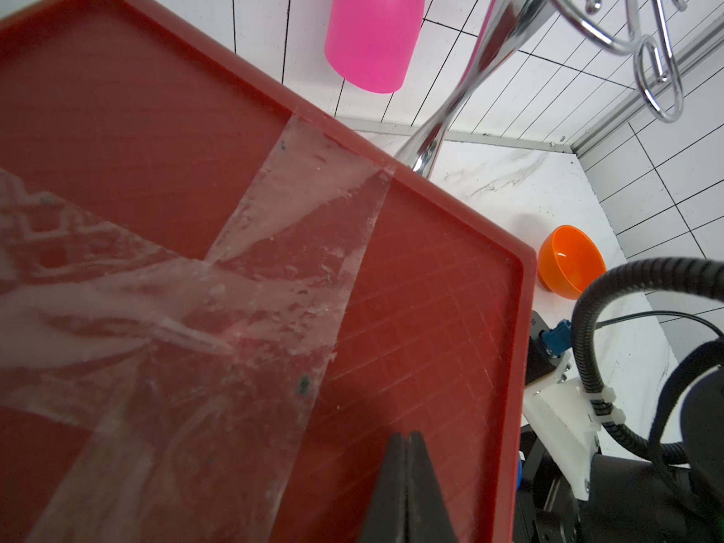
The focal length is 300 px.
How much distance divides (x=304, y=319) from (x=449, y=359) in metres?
0.06

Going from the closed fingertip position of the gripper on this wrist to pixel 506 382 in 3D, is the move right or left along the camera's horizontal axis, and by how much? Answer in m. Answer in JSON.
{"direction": "right", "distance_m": 0.055}

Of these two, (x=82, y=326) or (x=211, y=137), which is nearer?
(x=82, y=326)

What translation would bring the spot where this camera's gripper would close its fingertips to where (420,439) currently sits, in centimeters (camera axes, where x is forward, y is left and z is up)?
(-0.7, -1.3, 0.5)

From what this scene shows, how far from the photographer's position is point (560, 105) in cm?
58.7

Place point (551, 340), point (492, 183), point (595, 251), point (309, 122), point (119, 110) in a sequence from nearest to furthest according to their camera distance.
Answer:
point (119, 110)
point (309, 122)
point (551, 340)
point (595, 251)
point (492, 183)

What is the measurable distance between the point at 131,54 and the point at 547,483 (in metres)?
0.28

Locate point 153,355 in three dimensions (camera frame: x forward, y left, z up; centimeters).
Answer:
(8.7, 5.8, -2.2)

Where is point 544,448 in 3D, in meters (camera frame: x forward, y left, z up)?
(0.186, -0.115, -0.104)

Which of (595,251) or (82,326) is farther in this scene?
(595,251)

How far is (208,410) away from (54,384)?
36mm

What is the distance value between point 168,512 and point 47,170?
0.10 m

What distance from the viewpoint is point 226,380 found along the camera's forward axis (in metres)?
0.09

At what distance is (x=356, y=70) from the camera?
30.3cm

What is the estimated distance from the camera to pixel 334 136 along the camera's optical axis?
5.23 inches

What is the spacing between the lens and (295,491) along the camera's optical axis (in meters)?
0.09

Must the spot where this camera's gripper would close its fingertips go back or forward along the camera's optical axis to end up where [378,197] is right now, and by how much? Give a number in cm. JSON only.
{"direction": "forward", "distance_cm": 3.6}

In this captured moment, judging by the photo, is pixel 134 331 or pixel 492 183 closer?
pixel 134 331

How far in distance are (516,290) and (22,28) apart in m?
0.21

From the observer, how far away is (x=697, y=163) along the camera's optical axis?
0.55 meters

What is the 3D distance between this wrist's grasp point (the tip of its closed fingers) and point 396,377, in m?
0.02

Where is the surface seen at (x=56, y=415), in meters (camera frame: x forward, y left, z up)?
(0.076, 0.074, -0.033)

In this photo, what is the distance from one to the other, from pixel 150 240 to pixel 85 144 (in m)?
0.04

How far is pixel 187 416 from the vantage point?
85 mm

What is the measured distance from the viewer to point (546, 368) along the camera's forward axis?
0.17 metres

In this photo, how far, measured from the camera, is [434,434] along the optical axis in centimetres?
10.3

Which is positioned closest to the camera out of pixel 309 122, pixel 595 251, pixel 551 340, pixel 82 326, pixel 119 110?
pixel 82 326
